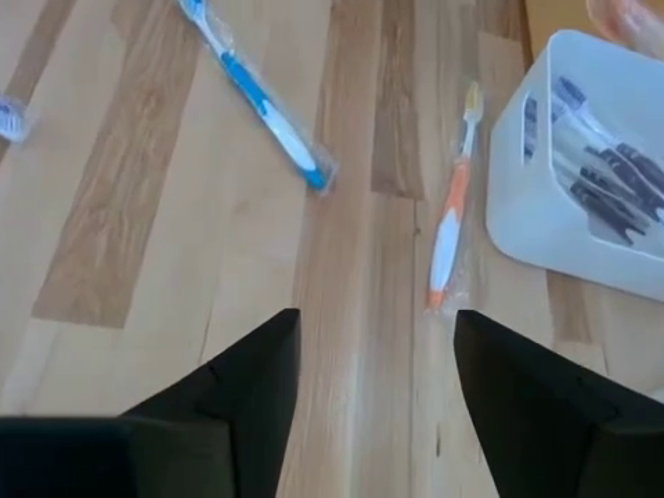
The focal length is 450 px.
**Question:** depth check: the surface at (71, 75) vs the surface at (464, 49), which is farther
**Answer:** The surface at (464, 49)

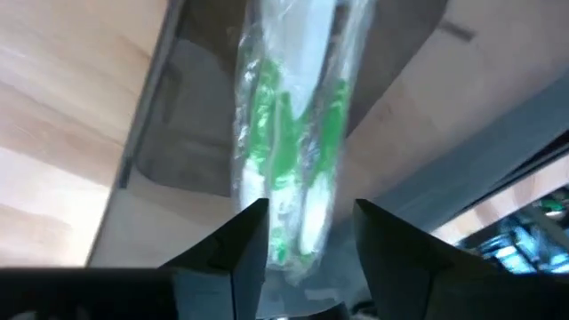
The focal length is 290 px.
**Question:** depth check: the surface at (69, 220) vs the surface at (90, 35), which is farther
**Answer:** The surface at (69, 220)

